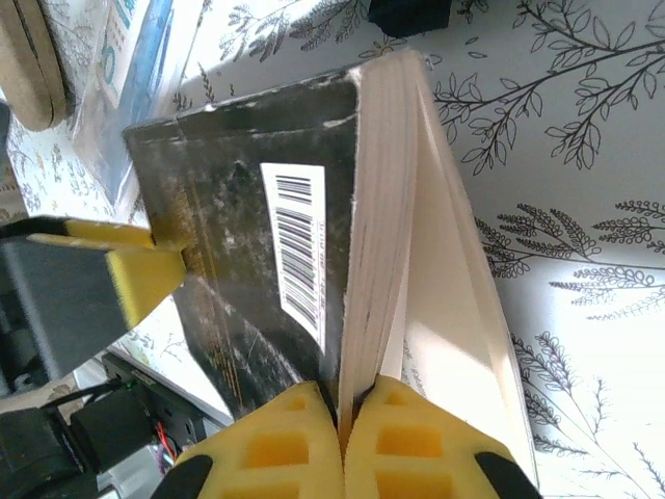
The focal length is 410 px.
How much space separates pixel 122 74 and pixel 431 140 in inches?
9.86

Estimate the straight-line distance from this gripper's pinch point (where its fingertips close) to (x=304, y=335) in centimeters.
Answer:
1.8

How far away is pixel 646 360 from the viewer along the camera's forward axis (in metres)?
0.114

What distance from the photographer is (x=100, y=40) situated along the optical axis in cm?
26.0

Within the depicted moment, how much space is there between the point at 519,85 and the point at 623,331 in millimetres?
77

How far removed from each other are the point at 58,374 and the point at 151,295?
0.155ft

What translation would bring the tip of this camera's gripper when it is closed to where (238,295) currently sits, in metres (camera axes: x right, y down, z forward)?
(-0.035, -0.019, 0.048)

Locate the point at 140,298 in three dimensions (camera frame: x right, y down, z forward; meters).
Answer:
(-0.085, 0.022, 0.177)

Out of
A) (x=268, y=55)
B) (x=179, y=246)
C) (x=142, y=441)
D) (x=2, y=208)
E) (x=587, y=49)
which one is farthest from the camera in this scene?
(x=2, y=208)

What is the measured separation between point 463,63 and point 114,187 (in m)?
0.289

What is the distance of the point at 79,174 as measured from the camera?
36.4 cm

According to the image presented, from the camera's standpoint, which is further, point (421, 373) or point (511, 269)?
point (421, 373)

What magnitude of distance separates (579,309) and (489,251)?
31 millimetres

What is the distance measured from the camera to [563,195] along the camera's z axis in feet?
0.381

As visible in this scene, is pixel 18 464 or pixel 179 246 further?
pixel 18 464

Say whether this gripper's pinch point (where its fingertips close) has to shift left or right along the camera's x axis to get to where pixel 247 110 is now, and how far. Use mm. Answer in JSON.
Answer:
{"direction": "left", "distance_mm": 22}

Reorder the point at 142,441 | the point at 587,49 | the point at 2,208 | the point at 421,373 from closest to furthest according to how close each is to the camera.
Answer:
the point at 587,49
the point at 421,373
the point at 142,441
the point at 2,208

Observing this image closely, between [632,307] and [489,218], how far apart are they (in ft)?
0.152

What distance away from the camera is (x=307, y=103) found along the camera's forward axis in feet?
0.246

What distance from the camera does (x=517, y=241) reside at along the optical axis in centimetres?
12.8

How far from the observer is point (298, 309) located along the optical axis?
0.099 meters

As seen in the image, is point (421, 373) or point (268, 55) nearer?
point (421, 373)

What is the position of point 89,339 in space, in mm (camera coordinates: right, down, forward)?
(-103, 38, 169)

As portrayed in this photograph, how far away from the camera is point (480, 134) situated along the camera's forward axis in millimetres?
126

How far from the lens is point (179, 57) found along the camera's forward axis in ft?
0.698

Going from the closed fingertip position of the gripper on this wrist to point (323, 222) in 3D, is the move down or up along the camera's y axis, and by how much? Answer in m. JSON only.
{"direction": "up", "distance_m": 0.041}

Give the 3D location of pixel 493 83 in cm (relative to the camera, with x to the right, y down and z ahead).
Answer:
(4.7, -4.9, 12.0)
